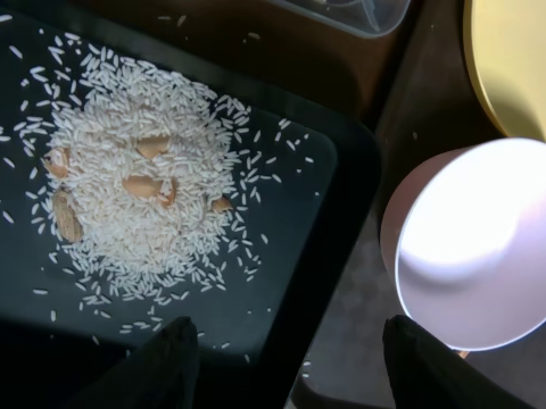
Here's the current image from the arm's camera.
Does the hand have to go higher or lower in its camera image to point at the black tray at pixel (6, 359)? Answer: Down.
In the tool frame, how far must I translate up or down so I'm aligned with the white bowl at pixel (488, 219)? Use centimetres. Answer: Down: 4.1 cm.
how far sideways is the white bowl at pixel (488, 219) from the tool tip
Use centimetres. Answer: Right: 13.0 cm.
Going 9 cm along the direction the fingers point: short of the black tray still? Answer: No.
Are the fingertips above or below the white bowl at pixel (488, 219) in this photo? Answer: Below.
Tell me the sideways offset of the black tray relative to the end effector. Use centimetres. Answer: Left: 14.9 cm.
